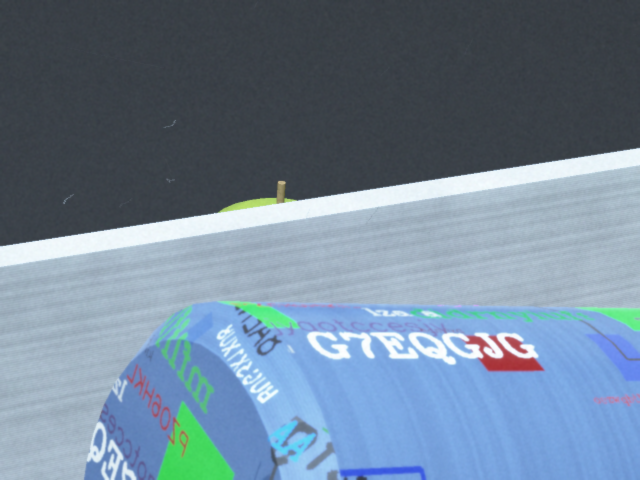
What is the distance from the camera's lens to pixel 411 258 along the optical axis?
44.0cm

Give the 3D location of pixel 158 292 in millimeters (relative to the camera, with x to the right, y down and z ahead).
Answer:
(-38, 12, 410)

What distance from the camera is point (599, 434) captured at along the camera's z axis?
280 millimetres

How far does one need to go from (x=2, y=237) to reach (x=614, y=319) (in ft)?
1.267

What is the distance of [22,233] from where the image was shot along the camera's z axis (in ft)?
2.175

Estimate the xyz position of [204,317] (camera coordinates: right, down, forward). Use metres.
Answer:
(-0.018, 0.012, 0.280)

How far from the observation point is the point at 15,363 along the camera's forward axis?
15.75 inches

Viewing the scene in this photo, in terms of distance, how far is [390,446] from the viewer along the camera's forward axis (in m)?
0.257

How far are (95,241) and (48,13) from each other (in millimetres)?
495

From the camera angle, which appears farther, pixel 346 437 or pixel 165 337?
pixel 165 337

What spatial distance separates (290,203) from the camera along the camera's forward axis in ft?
1.398

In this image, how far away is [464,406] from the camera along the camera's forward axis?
269mm

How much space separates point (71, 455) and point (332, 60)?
454 millimetres

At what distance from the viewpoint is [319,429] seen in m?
0.254

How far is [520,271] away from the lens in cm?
45.9

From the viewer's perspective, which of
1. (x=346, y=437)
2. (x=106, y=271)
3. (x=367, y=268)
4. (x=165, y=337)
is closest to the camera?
(x=346, y=437)

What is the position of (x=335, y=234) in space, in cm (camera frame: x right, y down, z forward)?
(0.4, -0.1, 42.6)

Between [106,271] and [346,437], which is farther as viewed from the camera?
[106,271]

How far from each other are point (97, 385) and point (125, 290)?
0.025m

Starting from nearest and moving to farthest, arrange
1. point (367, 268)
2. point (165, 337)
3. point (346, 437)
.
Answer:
point (346, 437), point (165, 337), point (367, 268)

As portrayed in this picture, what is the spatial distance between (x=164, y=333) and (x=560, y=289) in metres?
0.203

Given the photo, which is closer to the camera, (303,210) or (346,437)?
(346,437)
